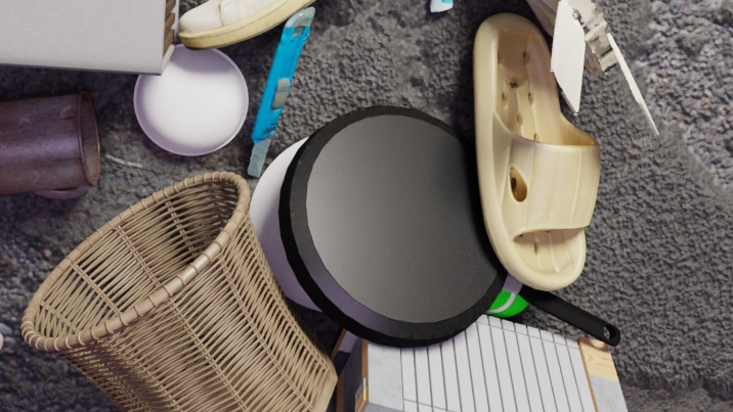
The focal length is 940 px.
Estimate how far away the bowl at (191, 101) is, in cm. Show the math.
Edges: (133, 101), (249, 101)
Physical size across the view ~ 10.9 cm
Size in the image = 249 - 133 = 116 px
Distance = focal length * physical size / size in the image = 940 * 10.9 / 116 = 88.3 cm
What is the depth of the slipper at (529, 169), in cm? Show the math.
Edges: (531, 22), (543, 291)
Physical size across the view ~ 24.5 cm
Size in the image = sqrt((543 - 531)**2 + (291 - 22)**2) = 269 px
Distance = focal length * physical size / size in the image = 940 * 24.5 / 269 = 85.6 cm
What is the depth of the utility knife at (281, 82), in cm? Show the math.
Edges: (303, 9), (247, 175)
Physical size across the view ~ 16.1 cm
Size in the image = sqrt((303 - 247)**2 + (175 - 9)**2) = 175 px
Distance = focal length * physical size / size in the image = 940 * 16.1 / 175 = 86.5 cm
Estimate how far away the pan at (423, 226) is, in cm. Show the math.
Edges: (293, 160), (616, 344)
Physical size across the view ~ 34.2 cm
Size in the image = sqrt((616 - 293)**2 + (344 - 160)**2) = 372 px
Distance = focal length * physical size / size in the image = 940 * 34.2 / 372 = 86.4 cm
